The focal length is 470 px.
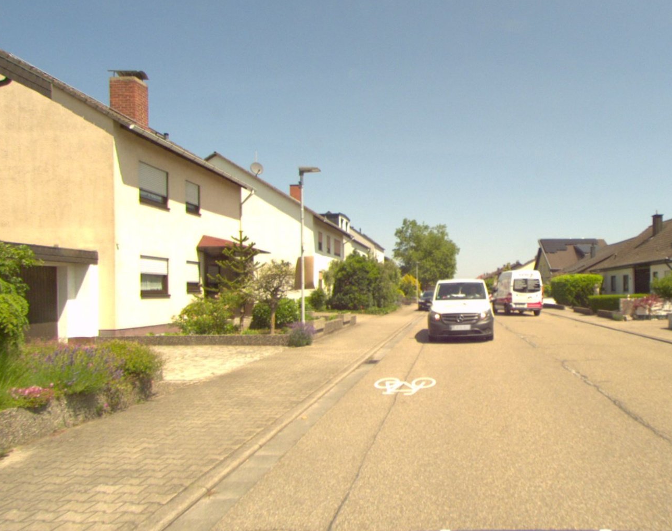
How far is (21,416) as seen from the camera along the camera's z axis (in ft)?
17.5

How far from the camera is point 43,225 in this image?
49.7ft

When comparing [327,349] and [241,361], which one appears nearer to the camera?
[241,361]

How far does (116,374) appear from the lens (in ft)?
20.8

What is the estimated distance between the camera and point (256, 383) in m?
8.64

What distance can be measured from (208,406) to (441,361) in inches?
211

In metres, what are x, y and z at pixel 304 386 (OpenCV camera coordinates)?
(-0.43, 2.07, 8.30)

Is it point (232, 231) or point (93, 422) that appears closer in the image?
point (93, 422)

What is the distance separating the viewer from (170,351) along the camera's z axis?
14.2m

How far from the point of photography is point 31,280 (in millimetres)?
13743

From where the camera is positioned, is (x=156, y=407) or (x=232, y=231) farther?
(x=232, y=231)

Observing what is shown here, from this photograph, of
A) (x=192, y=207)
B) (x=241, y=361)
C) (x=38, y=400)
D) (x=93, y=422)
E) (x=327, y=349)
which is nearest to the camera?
(x=38, y=400)

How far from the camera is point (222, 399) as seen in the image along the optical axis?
25.0ft

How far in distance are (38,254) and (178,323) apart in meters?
5.12

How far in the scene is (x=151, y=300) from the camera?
16097mm

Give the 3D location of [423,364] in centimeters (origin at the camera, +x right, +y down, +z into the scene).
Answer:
(201, 219, 1025)

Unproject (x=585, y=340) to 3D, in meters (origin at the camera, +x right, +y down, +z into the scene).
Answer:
(7.80, 2.32, 13.30)

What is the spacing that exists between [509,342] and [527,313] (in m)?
12.4

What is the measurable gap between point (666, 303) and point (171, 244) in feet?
67.4

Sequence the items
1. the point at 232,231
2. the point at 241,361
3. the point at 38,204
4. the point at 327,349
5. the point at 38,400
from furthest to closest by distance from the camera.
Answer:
the point at 232,231 > the point at 38,204 > the point at 327,349 > the point at 241,361 > the point at 38,400

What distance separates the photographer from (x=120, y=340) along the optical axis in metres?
14.5

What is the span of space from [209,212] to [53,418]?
14.4 metres

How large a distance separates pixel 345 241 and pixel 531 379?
121 ft
